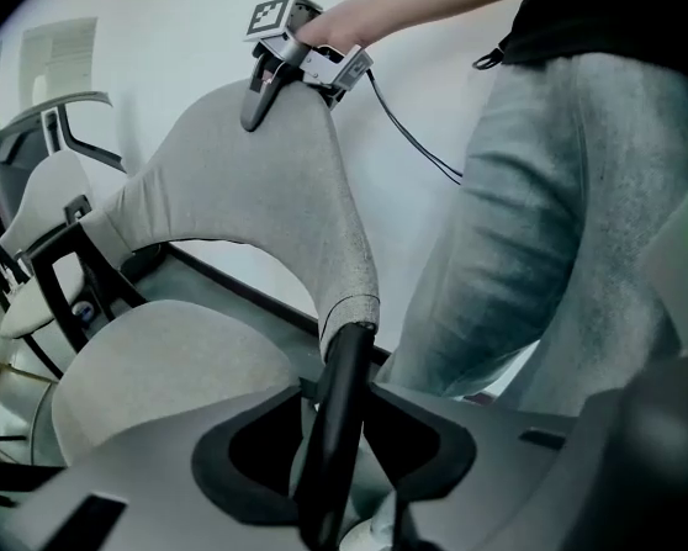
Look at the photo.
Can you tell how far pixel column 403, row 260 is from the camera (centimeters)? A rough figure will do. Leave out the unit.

48

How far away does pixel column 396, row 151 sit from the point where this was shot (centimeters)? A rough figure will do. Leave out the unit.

35

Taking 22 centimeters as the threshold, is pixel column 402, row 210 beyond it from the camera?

Yes.

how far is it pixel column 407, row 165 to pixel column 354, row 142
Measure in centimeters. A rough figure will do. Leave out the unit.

13

